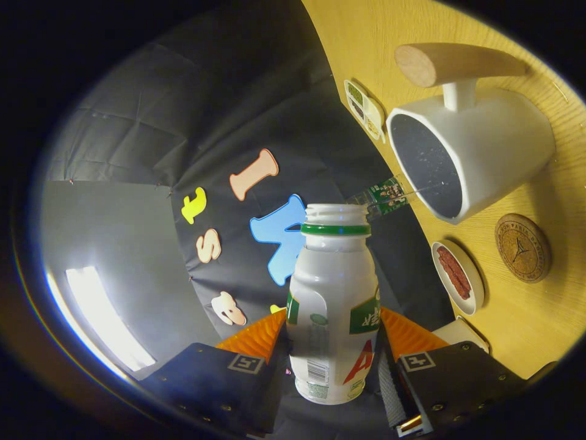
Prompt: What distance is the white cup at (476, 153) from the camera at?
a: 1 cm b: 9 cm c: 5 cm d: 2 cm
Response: c: 5 cm

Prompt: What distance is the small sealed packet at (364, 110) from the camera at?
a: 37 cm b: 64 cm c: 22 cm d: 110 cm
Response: a: 37 cm

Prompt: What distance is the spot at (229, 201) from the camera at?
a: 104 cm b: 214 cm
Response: a: 104 cm

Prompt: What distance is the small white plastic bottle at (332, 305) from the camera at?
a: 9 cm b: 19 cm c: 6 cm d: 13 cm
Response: a: 9 cm

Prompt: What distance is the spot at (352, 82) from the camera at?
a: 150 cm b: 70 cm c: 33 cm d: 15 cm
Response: c: 33 cm

